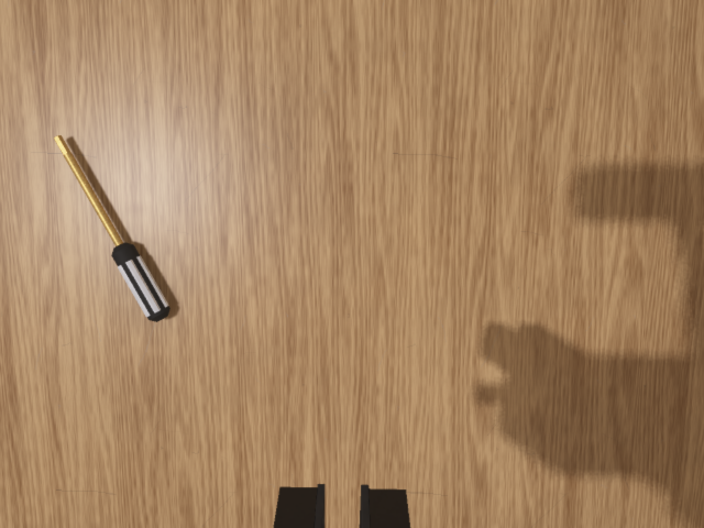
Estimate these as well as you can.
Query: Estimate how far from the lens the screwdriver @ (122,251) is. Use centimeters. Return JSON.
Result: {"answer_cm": 28.4}
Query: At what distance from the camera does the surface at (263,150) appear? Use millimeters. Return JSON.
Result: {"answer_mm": 290}
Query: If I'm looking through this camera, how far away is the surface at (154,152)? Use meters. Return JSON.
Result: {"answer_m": 0.290}
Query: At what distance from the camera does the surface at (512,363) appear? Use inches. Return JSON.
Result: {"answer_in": 12.0}
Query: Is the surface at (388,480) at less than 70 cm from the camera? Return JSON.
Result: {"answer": true}
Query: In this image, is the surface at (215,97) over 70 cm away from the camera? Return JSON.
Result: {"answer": false}
